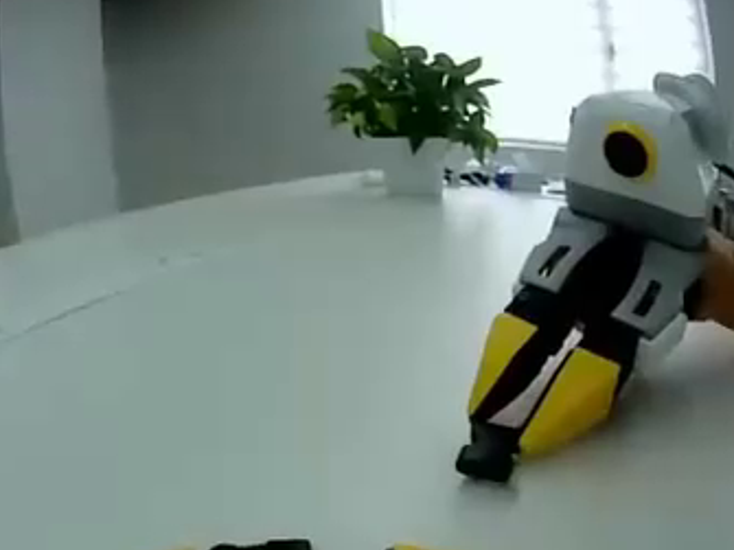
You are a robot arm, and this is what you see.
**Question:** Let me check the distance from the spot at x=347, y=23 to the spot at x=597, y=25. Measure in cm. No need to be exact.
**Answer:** 135

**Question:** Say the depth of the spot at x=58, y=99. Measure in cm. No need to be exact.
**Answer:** 207

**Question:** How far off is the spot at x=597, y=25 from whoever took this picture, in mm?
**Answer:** 1921

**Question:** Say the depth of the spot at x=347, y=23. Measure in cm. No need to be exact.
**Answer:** 234

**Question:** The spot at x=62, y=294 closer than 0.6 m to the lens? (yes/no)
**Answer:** Yes.

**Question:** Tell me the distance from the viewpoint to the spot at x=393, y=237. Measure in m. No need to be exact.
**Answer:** 0.55

